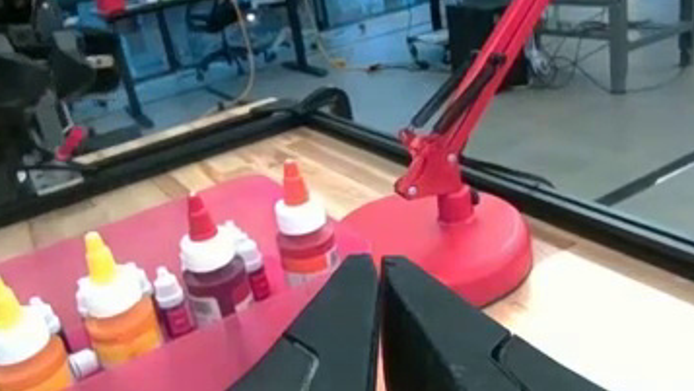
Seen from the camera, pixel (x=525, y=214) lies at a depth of 0.52 meters.
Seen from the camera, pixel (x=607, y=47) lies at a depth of 3.56 meters.
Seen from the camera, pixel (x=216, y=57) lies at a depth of 4.21 meters.
